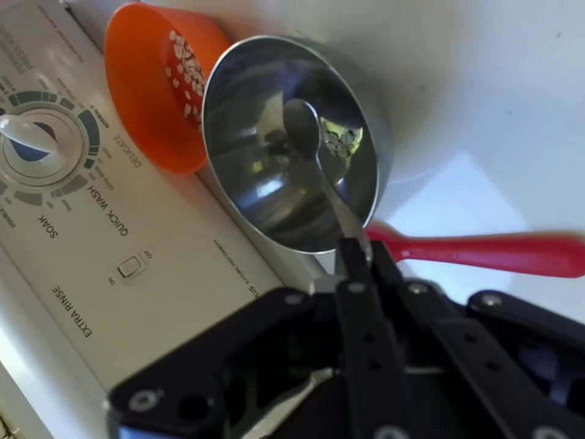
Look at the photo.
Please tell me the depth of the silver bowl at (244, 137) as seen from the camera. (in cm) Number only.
27.6
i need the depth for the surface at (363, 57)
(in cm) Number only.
26.1
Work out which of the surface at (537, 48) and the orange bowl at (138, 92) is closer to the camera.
surface at (537, 48)
